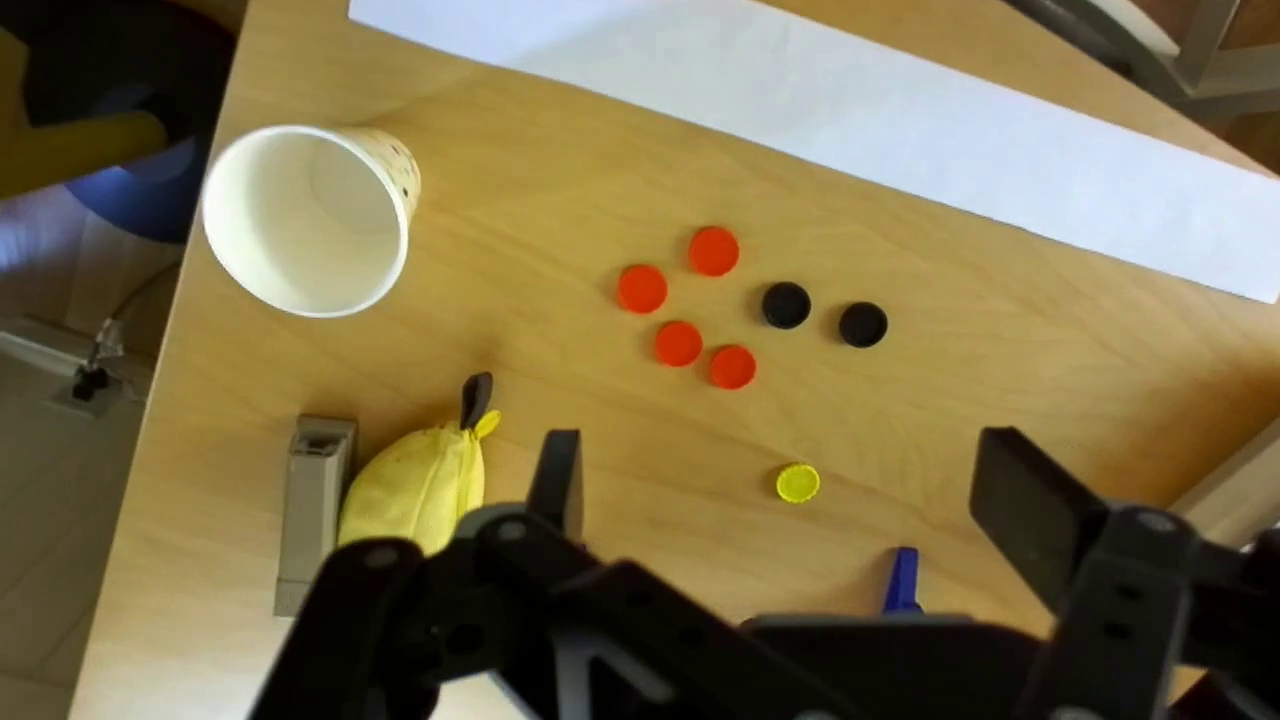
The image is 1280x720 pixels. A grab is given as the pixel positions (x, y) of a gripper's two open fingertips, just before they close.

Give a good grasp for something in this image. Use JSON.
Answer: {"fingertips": [[879, 576], [920, 583]]}

